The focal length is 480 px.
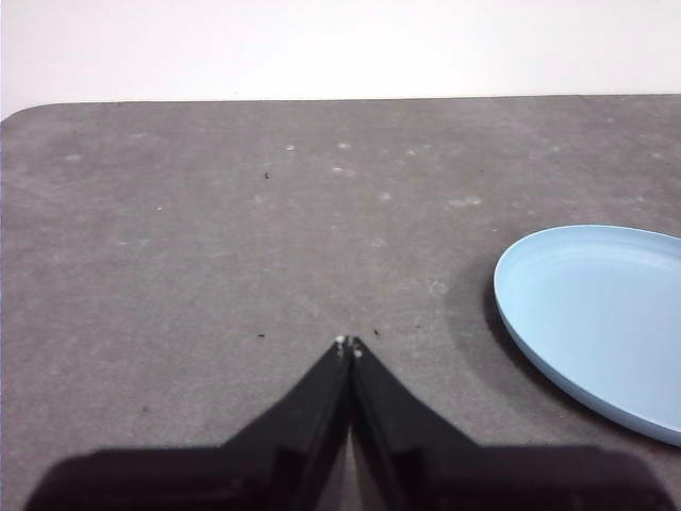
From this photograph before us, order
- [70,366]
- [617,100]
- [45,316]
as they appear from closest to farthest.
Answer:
[70,366] → [45,316] → [617,100]

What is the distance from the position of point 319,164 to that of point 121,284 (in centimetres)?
26.1

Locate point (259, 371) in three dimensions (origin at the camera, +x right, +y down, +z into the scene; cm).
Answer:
(-5.2, 6.6, 27.8)

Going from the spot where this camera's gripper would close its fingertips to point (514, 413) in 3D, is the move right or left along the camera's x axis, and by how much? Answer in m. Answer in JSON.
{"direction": "right", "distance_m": 0.088}

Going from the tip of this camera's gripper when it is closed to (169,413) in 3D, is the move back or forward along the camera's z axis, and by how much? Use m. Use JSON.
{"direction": "forward", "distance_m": 0.119}

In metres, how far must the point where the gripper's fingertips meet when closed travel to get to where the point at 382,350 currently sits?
0.17

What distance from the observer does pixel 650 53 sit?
0.77m

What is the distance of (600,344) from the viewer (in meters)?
0.30

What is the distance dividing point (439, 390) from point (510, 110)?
56.4 cm

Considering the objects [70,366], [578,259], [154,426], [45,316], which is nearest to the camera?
[154,426]

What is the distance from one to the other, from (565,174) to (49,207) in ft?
1.69

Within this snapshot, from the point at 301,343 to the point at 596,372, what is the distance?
17.3 centimetres

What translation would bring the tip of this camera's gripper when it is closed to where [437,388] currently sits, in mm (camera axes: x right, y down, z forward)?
(50, 47, 138)

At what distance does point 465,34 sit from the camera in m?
0.72

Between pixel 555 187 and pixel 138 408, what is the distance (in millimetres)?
431

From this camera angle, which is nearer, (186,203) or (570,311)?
(570,311)

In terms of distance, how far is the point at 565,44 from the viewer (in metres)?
0.75

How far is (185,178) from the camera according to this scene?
0.49 m

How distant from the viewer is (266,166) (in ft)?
1.72

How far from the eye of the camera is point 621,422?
0.24m

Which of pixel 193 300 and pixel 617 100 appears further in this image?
pixel 617 100

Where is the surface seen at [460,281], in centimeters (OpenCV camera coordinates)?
(8.2, 1.9, 35.7)

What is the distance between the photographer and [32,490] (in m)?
0.21

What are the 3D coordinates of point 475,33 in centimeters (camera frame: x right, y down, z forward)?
(18.8, -33.3, 72.4)

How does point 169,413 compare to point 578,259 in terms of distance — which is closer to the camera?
point 169,413

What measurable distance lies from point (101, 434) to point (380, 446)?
21.2cm

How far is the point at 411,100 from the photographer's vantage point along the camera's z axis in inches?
29.49
